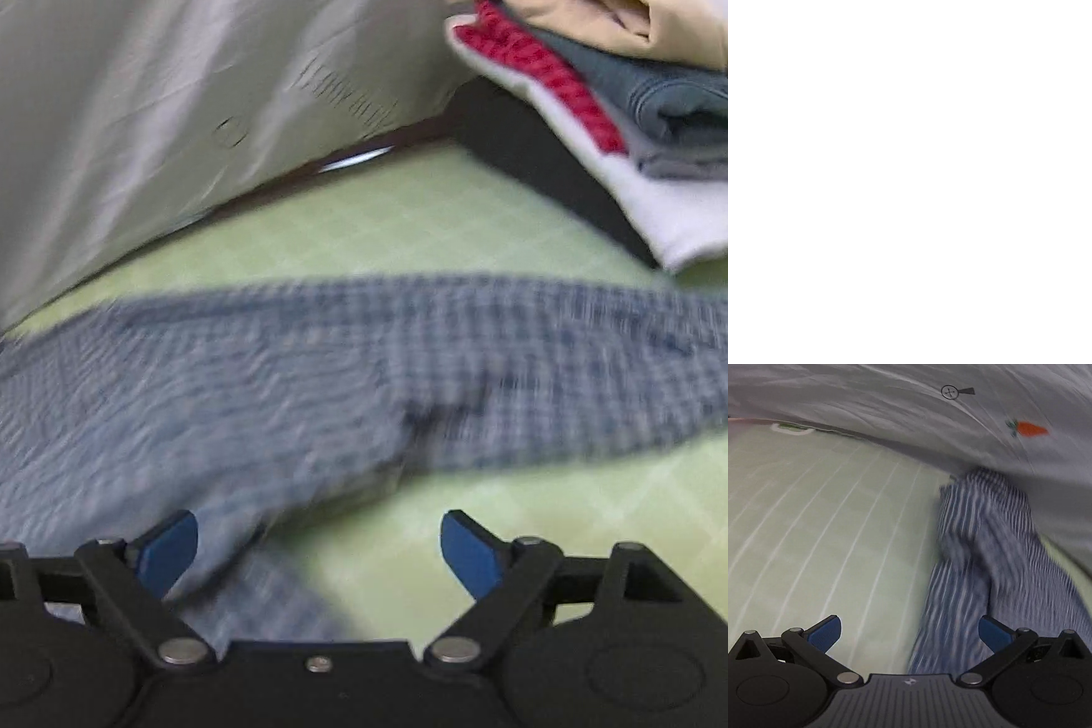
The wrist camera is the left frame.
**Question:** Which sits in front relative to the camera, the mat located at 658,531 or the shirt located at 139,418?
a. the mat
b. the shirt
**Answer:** a.

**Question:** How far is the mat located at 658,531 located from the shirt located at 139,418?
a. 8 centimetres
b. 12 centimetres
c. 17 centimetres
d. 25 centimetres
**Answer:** d.

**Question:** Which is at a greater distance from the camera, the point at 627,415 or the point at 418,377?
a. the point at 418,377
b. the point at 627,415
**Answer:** a.

